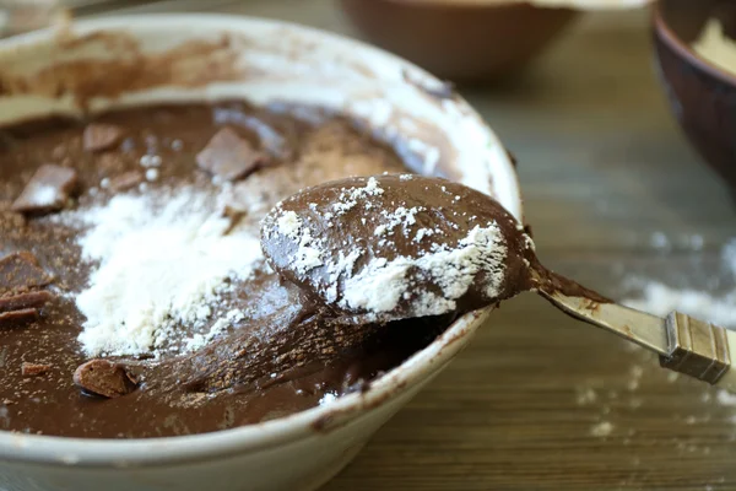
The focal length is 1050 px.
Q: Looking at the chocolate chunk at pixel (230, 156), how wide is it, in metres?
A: 0.014 m
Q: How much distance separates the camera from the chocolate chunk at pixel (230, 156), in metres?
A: 0.303 m
